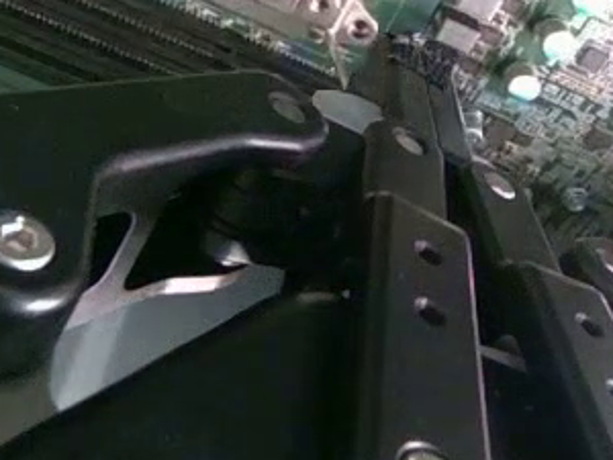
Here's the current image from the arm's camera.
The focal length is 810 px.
Comparing the spot at [376, 221] and the spot at [274, 409], the more distant object is the spot at [376, 221].
The camera is separated from the spot at [440, 240] by 3.8 inches.
The camera sees the spot at [464, 373] at a depth of 3.1 inches.
The spot at [144, 41] is farther from the camera than the spot at [438, 258] by 4.7 inches.
By my estimate, the spot at [11, 248] is 2.8 inches from the camera.
